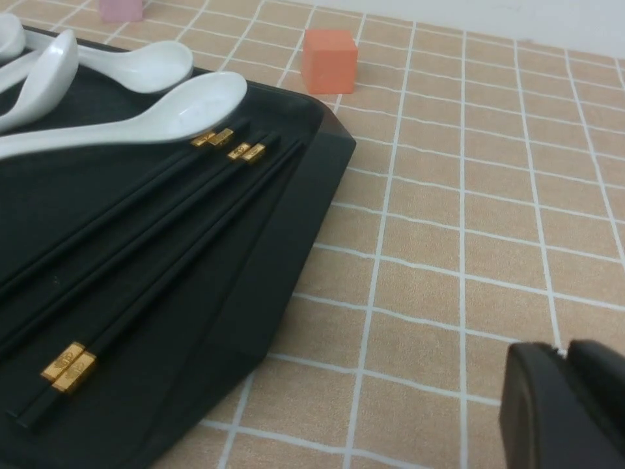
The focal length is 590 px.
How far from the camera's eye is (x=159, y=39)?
50.1 cm

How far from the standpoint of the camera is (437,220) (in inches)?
14.26

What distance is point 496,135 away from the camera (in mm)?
446

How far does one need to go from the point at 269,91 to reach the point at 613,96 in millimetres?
308

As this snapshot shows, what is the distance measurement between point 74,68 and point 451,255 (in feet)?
0.878

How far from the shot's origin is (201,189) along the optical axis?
13.68 inches

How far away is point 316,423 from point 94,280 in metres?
0.130

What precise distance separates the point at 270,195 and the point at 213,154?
0.179 feet

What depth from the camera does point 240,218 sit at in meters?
0.341

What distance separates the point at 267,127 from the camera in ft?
1.354

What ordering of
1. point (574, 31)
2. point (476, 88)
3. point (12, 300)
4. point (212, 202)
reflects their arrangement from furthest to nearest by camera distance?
point (574, 31) → point (476, 88) → point (212, 202) → point (12, 300)

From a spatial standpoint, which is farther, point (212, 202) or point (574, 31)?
point (574, 31)

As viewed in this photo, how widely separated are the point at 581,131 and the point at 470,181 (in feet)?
0.430

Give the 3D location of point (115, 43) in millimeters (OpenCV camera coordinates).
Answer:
(-160, -155, 487)

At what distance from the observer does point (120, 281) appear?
11.72 inches

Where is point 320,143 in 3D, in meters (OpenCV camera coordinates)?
(0.005, -0.055, 0.360)

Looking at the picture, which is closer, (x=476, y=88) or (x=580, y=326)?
(x=580, y=326)

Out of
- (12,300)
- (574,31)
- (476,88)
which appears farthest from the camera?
(574,31)

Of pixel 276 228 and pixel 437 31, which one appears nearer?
pixel 276 228

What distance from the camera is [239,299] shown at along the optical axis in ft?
0.863

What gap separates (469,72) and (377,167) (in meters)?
0.181

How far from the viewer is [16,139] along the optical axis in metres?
0.343

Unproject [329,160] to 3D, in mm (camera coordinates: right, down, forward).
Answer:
(10, -44, 348)
